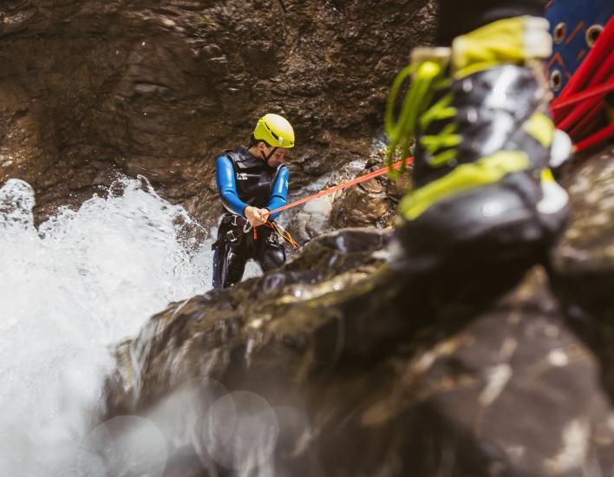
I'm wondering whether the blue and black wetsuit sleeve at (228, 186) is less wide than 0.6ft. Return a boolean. true
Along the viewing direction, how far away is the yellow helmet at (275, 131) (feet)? 16.1ft
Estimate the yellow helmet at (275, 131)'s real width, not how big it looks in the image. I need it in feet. 0.7ft
